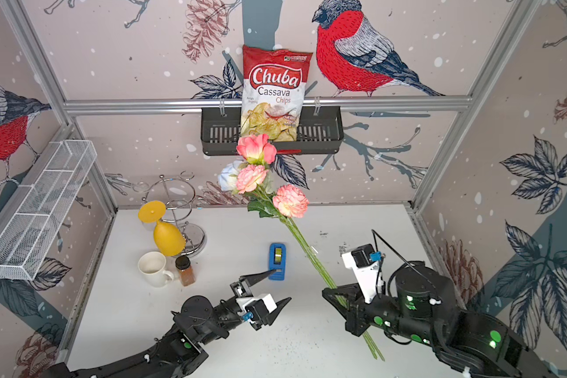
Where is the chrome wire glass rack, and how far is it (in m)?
(177, 194), 1.234 m
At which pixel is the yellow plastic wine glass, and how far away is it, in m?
(168, 239), 0.921 m
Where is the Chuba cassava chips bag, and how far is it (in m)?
(272, 96), 0.857 m
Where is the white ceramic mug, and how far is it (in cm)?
(152, 263), 98.9 cm
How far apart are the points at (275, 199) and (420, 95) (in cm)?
65.1
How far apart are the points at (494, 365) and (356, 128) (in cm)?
81.5
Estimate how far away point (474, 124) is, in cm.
97.8
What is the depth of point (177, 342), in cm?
62.0
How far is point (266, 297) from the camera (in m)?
0.579
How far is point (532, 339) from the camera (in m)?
0.766
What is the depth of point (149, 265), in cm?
98.3
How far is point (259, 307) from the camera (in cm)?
57.1
